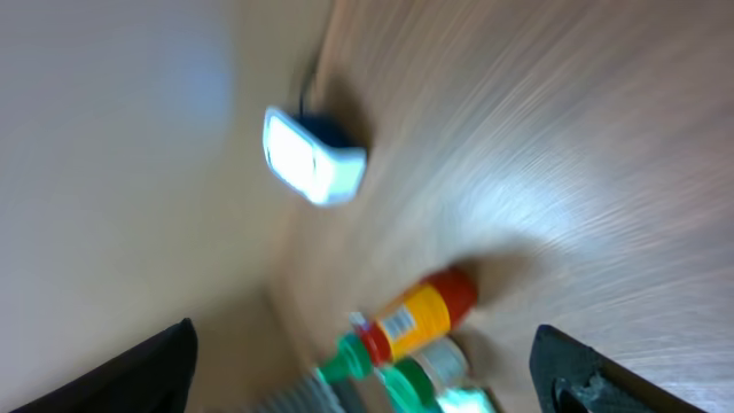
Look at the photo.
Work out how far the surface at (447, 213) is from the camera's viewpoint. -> 39.4 centimeters
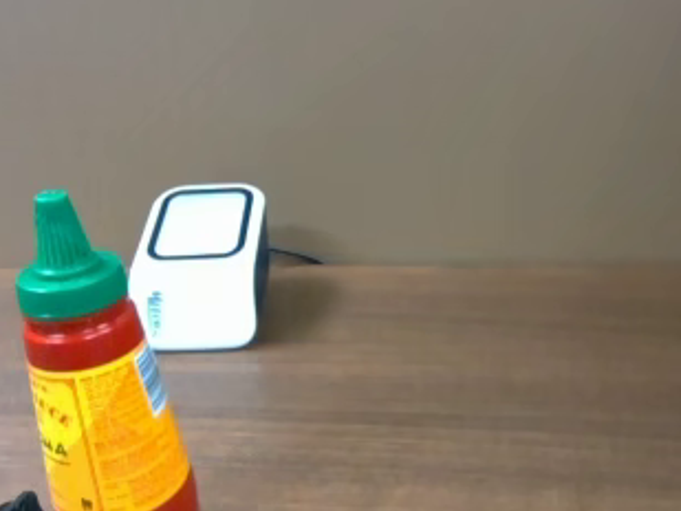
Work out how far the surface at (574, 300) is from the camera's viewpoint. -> 55.5 centimeters
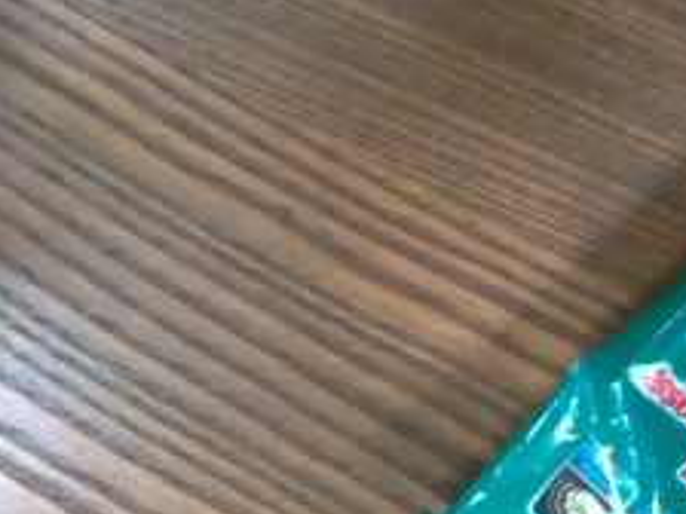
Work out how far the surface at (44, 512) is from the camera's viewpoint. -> 23.1 centimeters
